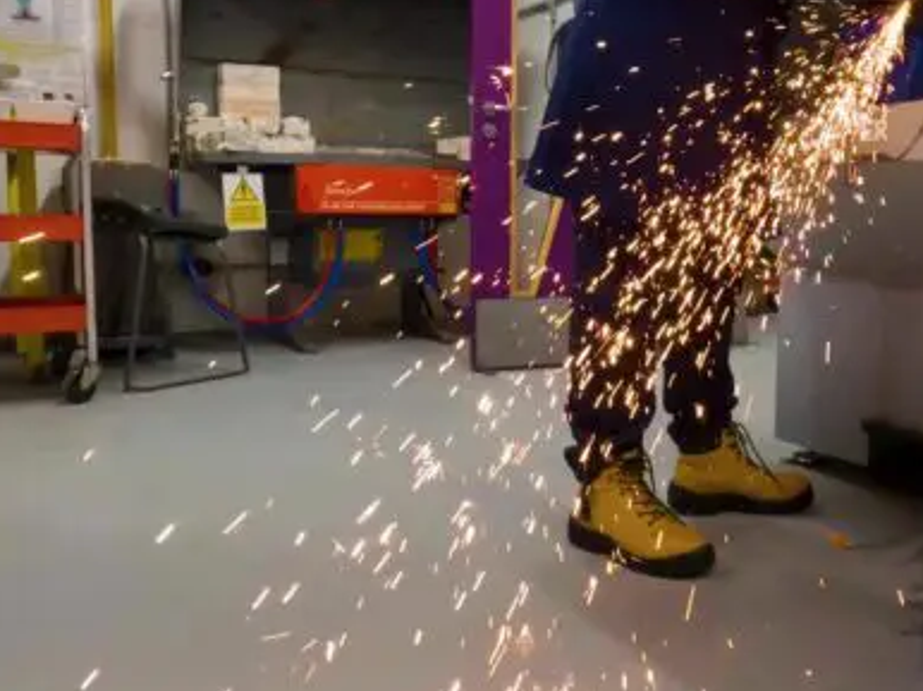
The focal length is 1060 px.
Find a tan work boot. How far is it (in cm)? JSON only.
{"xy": [737, 479], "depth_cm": 196.5}
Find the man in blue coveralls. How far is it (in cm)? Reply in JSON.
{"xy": [711, 49], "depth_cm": 170.2}
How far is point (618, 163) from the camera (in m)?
1.698
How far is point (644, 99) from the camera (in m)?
1.676
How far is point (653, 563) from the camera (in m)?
1.675
